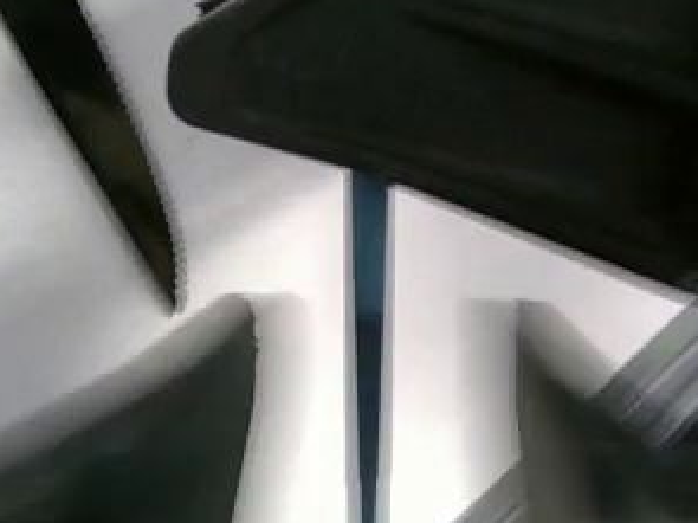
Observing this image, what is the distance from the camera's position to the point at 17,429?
25.1cm

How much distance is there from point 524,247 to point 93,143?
18.2cm

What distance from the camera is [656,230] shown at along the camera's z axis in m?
0.117

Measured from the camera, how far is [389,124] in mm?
122

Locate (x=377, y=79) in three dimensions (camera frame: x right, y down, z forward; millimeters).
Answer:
(4, -24, 119)

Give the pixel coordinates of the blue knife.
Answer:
(365,323)

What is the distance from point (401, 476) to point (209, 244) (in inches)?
5.20

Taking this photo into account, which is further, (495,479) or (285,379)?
(495,479)

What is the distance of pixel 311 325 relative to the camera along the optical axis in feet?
0.997

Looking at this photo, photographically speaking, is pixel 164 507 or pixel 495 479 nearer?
pixel 164 507

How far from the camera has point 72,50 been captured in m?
0.229

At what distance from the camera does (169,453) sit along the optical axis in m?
0.098

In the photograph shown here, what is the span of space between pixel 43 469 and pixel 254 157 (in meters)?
0.196

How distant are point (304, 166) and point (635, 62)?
18.2cm

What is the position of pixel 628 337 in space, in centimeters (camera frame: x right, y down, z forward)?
(13.0, 3.5, 42.7)

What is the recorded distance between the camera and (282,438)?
1.017ft

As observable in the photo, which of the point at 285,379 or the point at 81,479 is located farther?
the point at 285,379

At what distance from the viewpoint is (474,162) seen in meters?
0.122
